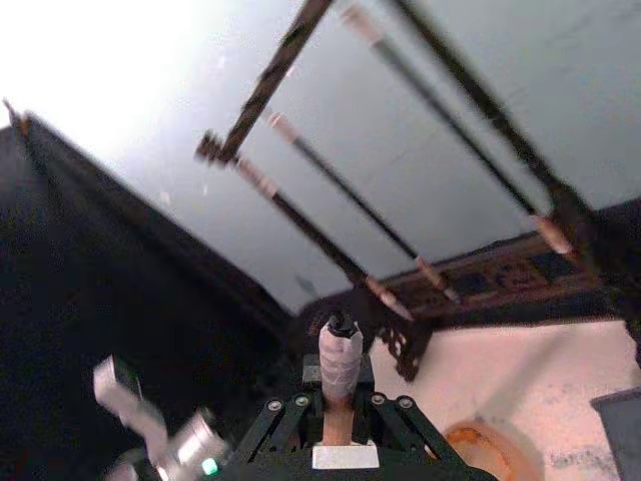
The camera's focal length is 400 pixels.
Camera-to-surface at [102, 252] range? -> The depth is 39 in.
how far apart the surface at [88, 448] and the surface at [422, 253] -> Straight line: 32 in.
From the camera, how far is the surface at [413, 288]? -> About 17 in.
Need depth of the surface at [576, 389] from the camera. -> Maybe 12 in.
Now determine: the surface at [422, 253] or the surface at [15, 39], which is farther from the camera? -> The surface at [15, 39], by depth.
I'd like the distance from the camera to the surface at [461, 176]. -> 19 in from the camera.
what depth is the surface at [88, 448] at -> 33 in.
